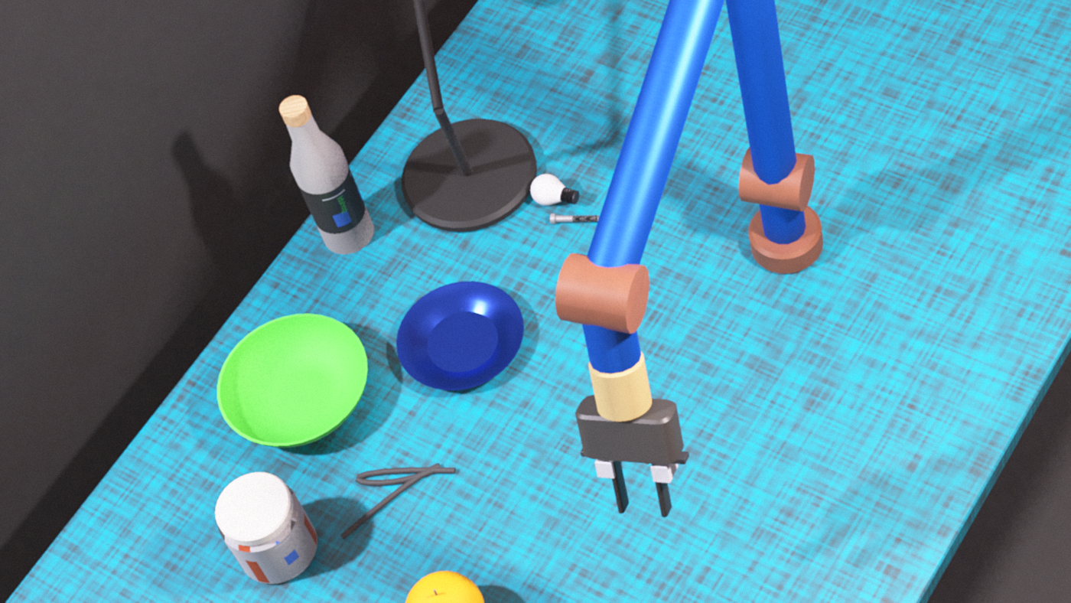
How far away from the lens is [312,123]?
2.255 metres

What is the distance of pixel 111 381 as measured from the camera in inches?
97.76

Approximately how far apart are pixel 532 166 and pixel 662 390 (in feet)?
1.117

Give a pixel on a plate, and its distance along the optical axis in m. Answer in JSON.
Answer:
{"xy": [460, 335], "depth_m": 2.308}

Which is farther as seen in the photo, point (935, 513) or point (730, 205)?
point (730, 205)

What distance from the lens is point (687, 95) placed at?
1827mm

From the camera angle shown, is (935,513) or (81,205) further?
(81,205)

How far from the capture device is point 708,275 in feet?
7.532

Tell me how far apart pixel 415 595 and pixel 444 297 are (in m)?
0.398

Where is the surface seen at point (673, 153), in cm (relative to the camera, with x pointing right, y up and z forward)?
(12.1, 12.9, 182.9)

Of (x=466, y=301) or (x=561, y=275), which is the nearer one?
(x=561, y=275)

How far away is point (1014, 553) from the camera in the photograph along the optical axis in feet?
9.389

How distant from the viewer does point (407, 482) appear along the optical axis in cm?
221.0

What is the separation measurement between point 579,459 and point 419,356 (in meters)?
0.227

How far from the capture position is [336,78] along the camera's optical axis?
265.0cm

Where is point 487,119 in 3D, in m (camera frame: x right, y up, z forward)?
(-0.056, 0.213, 2.459)

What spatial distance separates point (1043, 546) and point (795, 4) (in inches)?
34.20

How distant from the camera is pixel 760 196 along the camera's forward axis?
218.5 centimetres
